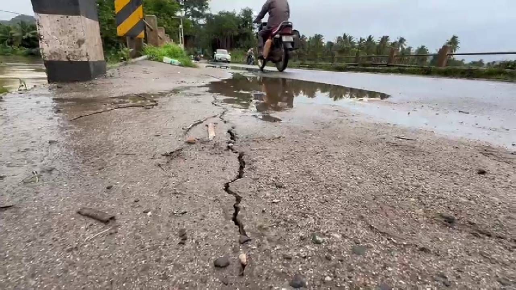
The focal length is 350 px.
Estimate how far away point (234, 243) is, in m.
0.902
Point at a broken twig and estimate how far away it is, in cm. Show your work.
Position in the image: (115, 108)
Opposite edges: (71, 119), (156, 103)
Span in the image = sqrt((156 - 71)**2 + (119 - 103)**2) = 86 px
True span ~ 46.8 cm
Depth = focal length * true span / span in the image = 350 * 46.8 / 86 = 190.5 cm
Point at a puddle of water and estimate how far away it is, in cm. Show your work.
Position in the image: (283, 94)
Opposite edges: (209, 91), (388, 96)
Span in the image = sqrt((388 - 209)**2 + (96 - 91)**2) = 179 px
True span ~ 134.4 cm
Depth = focal length * true span / span in the image = 350 * 134.4 / 179 = 262.8 cm
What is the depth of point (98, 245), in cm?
88.1
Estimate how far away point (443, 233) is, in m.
0.945
